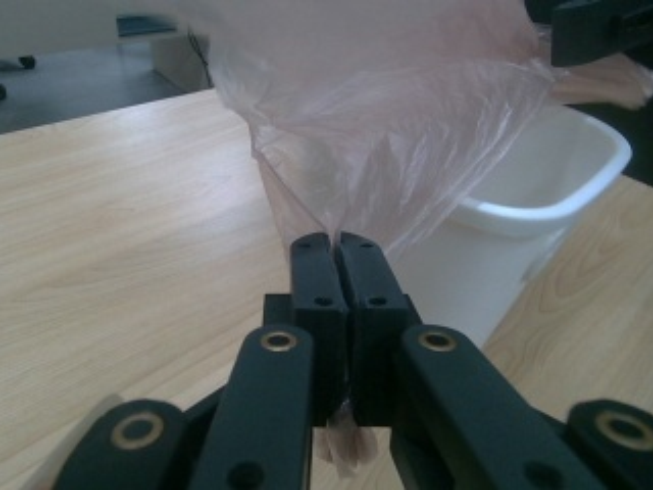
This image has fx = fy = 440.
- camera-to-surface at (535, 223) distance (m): 0.150
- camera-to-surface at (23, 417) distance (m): 0.220
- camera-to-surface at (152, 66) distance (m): 2.074
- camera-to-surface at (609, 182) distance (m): 0.175
